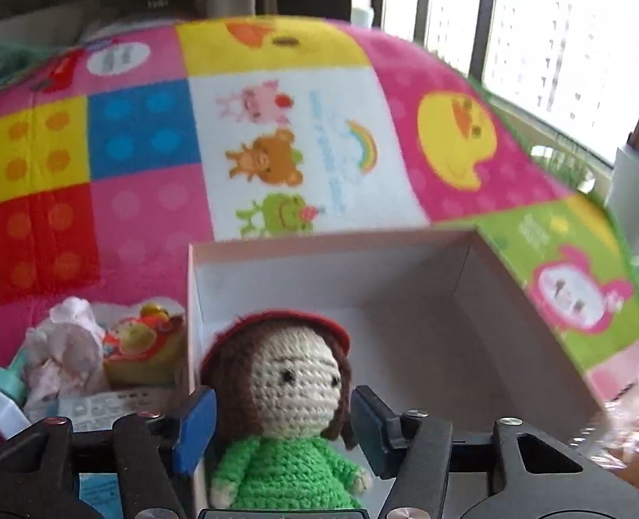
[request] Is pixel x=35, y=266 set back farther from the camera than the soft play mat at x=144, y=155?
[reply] no
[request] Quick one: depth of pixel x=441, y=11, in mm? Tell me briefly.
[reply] In camera coordinates, pixel x=441, y=11 has a depth of 2540 millimetres.
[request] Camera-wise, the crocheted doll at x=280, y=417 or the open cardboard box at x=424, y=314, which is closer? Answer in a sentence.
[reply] Of the two, the crocheted doll at x=280, y=417 and the open cardboard box at x=424, y=314, the one nearest the camera is the crocheted doll.
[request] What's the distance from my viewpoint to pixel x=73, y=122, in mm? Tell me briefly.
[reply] Pixel x=73, y=122 has a depth from the camera of 331 millimetres.
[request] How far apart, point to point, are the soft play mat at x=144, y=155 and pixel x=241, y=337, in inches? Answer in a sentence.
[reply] The soft play mat at x=144, y=155 and pixel x=241, y=337 are 9.0 inches apart.
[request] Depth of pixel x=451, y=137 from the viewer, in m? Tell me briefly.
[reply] Looking through the camera, pixel x=451, y=137 is about 0.452 metres away.
